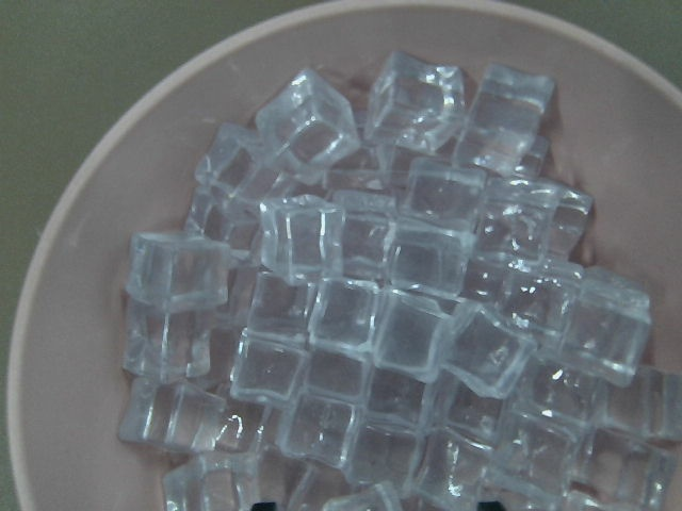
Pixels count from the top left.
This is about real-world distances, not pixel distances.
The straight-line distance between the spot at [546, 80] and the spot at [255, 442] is 14.2 centimetres.
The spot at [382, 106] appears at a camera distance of 14.6 centimetres.
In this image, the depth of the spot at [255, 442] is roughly 16.4 centimetres.
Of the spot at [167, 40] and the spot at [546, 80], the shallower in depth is the spot at [546, 80].
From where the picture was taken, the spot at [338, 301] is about 15.6 centimetres away.
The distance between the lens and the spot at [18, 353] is 11.9 centimetres.
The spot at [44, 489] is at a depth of 12.9 centimetres.
